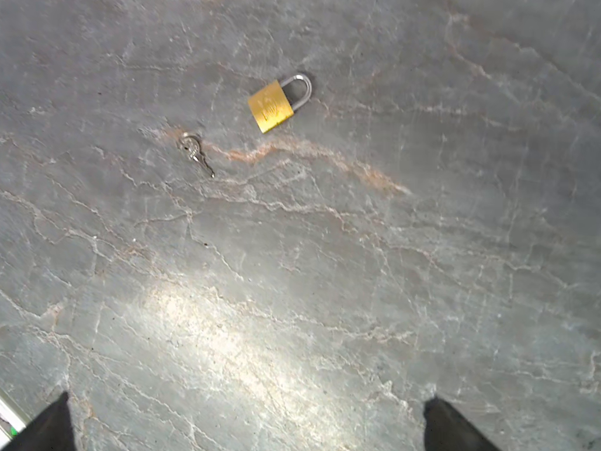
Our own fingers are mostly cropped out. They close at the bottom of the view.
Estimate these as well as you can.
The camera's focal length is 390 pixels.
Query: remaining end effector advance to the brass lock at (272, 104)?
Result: 19.4 cm
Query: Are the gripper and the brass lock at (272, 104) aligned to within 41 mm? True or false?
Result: true
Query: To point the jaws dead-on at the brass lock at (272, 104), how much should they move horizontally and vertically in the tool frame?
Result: right 1.9 cm / up 2.3 cm
